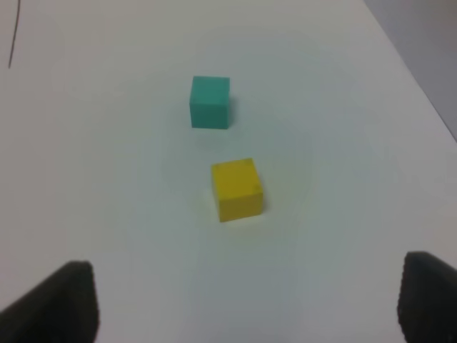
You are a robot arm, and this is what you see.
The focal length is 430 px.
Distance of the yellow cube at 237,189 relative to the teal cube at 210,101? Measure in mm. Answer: 122 millimeters
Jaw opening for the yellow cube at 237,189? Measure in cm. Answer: 4.4 centimeters
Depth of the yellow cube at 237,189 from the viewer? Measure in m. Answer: 0.396 meters
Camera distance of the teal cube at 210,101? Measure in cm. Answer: 47.1 centimeters
